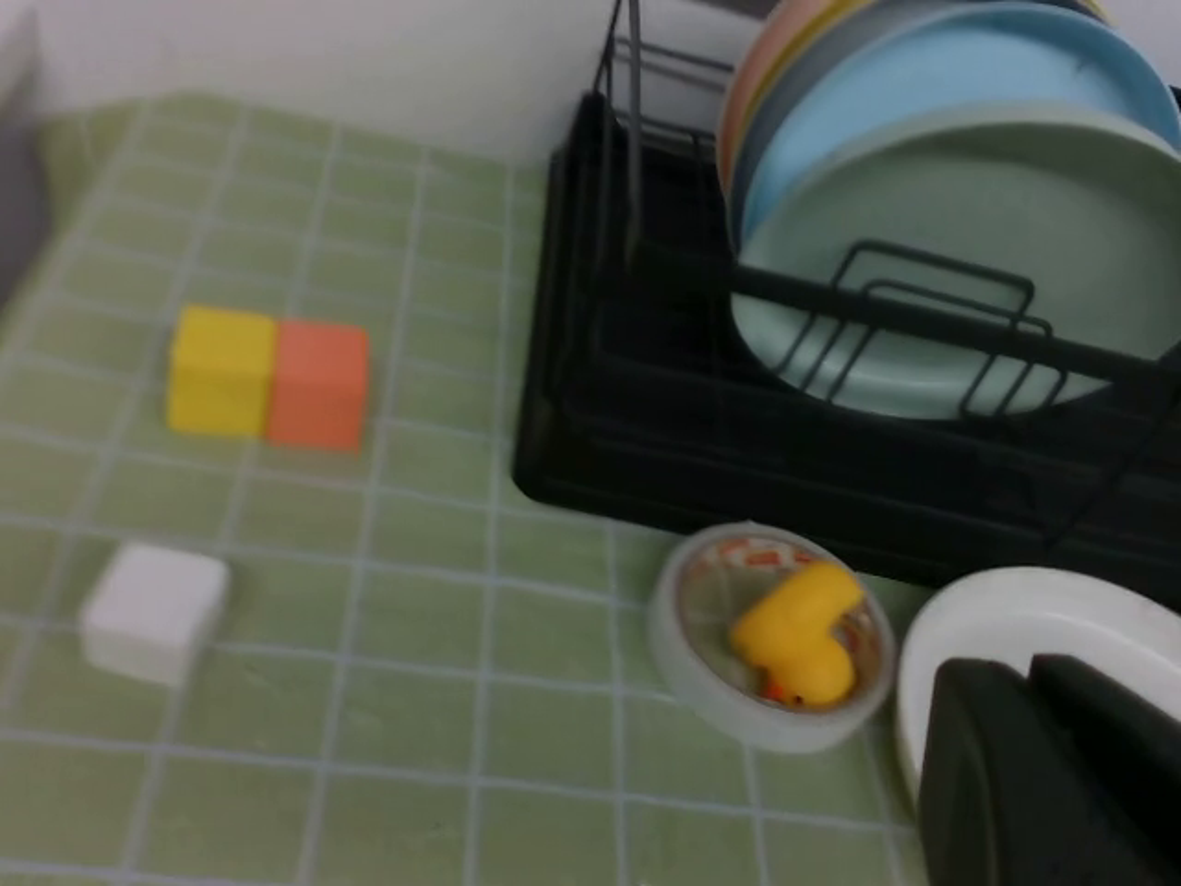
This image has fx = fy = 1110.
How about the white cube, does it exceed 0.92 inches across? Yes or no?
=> Yes
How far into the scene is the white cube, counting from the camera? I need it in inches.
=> The depth is 14.3 inches.
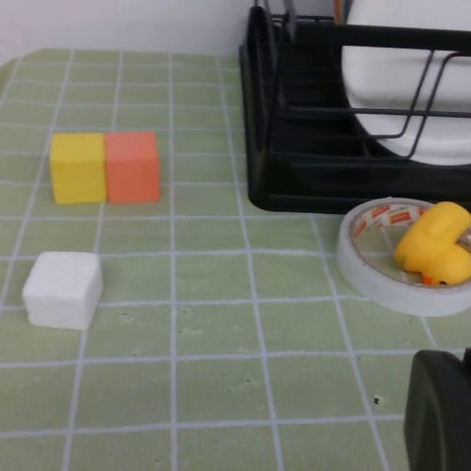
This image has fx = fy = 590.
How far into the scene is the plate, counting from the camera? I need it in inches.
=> The depth is 17.7 inches.
